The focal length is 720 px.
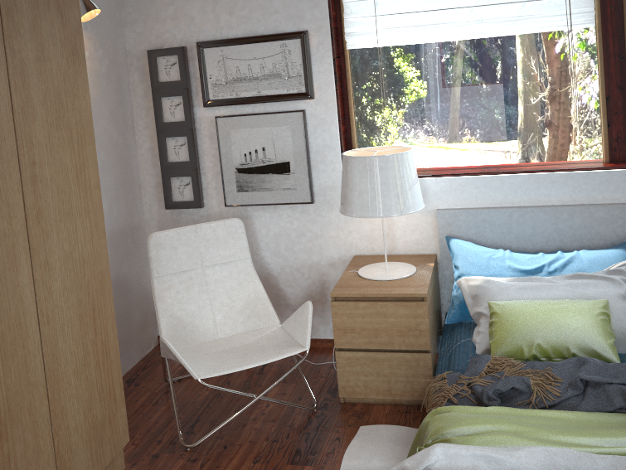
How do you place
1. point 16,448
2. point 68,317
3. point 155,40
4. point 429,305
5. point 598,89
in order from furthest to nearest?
point 155,40
point 598,89
point 429,305
point 68,317
point 16,448

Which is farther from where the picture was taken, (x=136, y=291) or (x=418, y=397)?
(x=136, y=291)

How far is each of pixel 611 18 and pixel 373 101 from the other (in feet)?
4.04

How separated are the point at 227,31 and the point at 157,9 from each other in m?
0.43

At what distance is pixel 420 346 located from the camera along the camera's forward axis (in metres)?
3.28

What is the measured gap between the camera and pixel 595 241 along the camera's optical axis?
11.7 feet

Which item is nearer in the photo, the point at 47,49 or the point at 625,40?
the point at 47,49

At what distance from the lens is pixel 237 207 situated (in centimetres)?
401

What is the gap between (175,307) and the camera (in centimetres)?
350

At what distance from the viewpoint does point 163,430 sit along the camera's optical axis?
3335 millimetres

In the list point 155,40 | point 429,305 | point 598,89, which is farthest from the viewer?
point 155,40

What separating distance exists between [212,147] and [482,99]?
1468mm

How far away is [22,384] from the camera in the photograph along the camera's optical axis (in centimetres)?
217

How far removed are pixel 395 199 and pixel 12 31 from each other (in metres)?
1.82

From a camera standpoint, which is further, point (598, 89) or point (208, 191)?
point (208, 191)

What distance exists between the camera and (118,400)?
271 centimetres

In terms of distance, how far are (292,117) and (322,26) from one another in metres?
0.50

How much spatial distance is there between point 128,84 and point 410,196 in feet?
5.69

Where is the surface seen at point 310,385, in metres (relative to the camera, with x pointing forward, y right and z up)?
(3.65, -0.02, -0.71)

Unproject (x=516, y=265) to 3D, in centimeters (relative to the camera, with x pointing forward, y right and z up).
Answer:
(342, 93, -13)

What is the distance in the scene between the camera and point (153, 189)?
4.10 m

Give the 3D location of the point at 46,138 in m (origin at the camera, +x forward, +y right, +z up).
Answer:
(2.24, -0.85, 0.30)

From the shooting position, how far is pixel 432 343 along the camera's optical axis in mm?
3342
